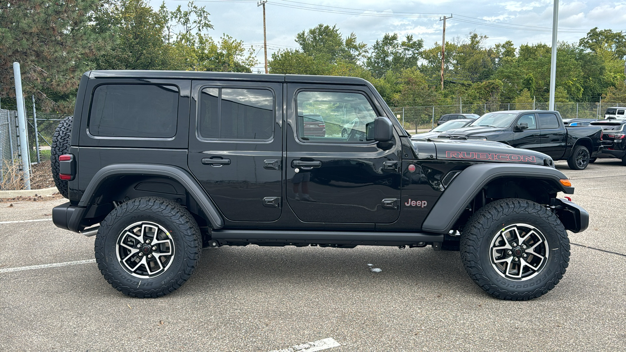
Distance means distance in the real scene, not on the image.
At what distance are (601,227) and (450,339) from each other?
15.1 ft

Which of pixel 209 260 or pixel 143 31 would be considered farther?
pixel 143 31

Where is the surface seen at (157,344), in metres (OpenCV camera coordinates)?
(-1.09, 1.17, 3.21)

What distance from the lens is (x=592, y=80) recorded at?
56812 millimetres

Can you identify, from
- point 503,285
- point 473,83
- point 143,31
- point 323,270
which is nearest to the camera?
point 503,285

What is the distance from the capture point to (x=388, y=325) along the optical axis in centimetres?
351

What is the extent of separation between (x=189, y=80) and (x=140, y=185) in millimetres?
1086

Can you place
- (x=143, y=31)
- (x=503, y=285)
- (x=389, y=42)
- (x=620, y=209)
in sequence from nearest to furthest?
(x=503, y=285), (x=620, y=209), (x=143, y=31), (x=389, y=42)

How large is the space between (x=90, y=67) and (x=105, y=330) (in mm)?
15826

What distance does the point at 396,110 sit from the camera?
34.8 metres

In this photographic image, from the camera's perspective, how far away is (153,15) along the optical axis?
30109 millimetres

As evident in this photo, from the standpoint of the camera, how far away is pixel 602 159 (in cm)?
1784

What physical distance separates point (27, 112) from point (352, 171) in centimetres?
1453

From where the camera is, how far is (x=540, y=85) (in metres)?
51.4

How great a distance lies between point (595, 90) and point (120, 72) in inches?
2533

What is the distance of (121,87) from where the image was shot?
163 inches

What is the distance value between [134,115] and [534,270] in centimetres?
379

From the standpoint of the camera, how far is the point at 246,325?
351 centimetres

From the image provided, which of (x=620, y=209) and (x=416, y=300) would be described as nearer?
(x=416, y=300)

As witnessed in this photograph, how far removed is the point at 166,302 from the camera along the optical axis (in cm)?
396

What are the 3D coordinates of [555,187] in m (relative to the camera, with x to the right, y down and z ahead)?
(2.20, 0.10, 4.18)

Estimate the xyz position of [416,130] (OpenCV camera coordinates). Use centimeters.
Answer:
(757, -335, 3388)

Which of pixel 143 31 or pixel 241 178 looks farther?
pixel 143 31
